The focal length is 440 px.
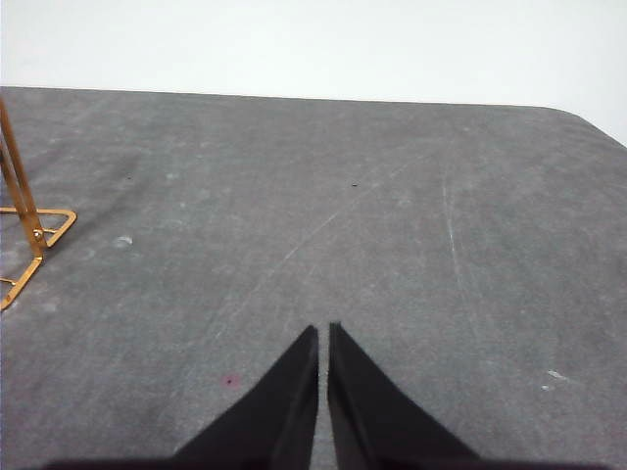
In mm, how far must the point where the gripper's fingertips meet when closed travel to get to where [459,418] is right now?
150

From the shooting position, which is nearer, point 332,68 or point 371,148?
point 371,148

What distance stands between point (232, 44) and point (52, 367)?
0.518 m

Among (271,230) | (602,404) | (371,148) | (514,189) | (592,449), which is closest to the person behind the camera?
(592,449)

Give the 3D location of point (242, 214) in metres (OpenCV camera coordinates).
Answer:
(-0.070, -0.017, 0.393)

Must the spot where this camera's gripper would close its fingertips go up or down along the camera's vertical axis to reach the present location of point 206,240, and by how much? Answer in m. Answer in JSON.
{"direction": "up", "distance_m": 0.024}

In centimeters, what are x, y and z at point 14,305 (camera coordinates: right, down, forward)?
(-19.8, 4.7, 28.5)

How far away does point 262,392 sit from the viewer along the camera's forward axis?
8.6 cm

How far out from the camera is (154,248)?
345mm

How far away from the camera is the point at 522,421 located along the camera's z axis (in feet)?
0.773

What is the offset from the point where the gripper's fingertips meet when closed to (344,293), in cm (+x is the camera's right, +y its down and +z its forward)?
(1.5, 1.3, 19.0)

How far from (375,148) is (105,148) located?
309 millimetres

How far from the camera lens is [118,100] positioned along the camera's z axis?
62.9cm

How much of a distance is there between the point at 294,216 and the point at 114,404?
211 mm

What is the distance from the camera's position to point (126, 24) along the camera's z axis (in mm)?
617

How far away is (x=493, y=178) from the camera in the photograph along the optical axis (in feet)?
1.584

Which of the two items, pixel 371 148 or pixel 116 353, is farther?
pixel 371 148

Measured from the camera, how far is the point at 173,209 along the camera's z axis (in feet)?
1.294

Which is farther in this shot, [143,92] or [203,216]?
[143,92]

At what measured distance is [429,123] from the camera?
62.1 centimetres

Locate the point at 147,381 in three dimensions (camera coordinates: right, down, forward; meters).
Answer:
(-0.096, 0.081, 0.244)

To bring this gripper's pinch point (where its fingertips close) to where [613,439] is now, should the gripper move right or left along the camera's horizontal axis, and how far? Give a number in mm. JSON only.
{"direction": "right", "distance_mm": 151}

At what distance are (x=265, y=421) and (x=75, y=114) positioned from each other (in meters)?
0.616

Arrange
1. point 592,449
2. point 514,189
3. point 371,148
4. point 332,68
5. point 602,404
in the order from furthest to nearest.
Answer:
point 332,68 > point 371,148 > point 514,189 > point 602,404 > point 592,449

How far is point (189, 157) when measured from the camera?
1.591 ft

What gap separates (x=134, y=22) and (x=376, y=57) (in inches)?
13.50

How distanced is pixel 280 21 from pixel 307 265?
0.431m
